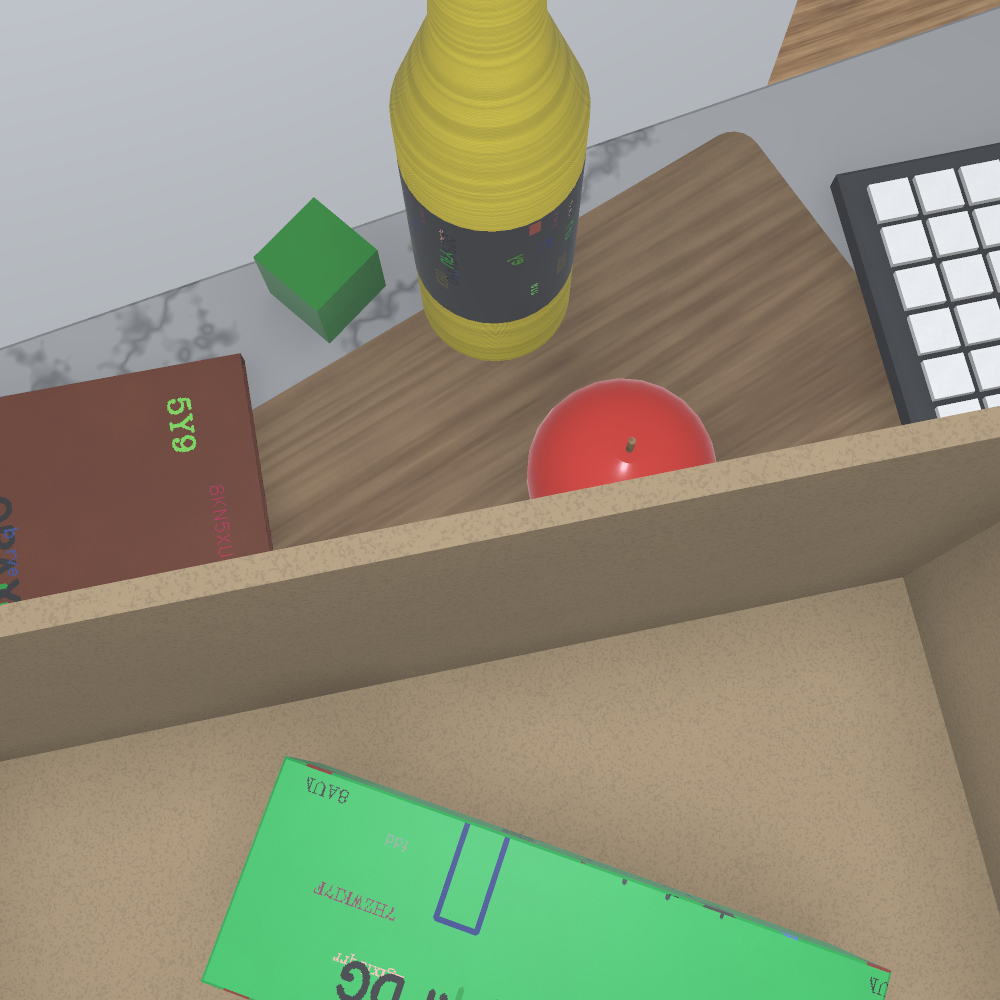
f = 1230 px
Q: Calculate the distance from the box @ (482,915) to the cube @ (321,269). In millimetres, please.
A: The distance is about 242 millimeters.
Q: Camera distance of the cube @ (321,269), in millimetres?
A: Roughly 467 millimeters from the viewpoint.
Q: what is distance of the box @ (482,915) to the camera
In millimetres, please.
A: 369 millimeters, roughly.
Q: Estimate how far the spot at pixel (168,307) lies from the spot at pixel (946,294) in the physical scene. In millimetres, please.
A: Roughly 310 millimeters.
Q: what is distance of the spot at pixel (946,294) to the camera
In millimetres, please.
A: Around 483 millimeters.
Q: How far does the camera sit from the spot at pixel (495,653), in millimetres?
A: Roughly 440 millimeters.
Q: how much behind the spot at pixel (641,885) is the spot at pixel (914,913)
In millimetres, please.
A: The spot at pixel (914,913) sits 68 millimeters further back.
